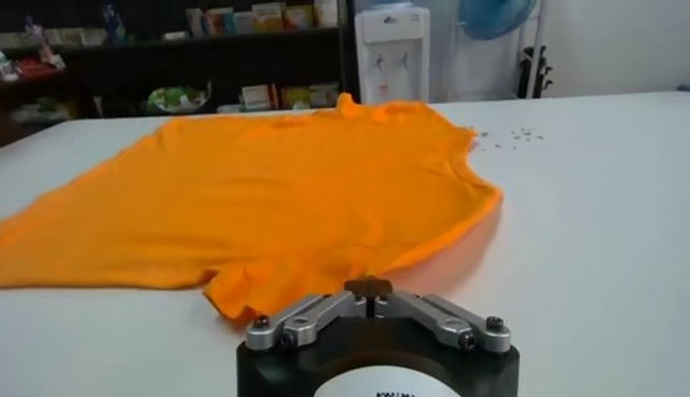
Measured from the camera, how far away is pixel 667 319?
0.224 metres

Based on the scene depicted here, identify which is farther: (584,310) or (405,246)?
(405,246)

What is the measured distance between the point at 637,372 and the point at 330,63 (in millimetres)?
1807

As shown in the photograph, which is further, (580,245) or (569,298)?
(580,245)

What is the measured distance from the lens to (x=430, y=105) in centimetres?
62.5

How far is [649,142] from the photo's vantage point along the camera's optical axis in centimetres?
42.6

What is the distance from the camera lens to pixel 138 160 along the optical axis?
1.764ft

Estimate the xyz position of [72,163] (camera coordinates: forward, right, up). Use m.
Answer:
(0.560, -0.438, 0.061)

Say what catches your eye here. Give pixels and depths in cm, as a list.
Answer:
- shirt (281, 206): 38.4 cm

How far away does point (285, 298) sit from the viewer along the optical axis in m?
0.262

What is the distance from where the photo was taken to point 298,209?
0.376 m

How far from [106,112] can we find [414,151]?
212.2cm

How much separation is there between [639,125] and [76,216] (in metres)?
0.713

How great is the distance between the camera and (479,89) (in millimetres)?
1792

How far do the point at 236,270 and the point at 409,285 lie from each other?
134 mm

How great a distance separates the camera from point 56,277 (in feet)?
1.033

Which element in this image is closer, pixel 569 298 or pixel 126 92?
pixel 569 298

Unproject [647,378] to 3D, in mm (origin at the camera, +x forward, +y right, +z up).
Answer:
(195, 164, -96)
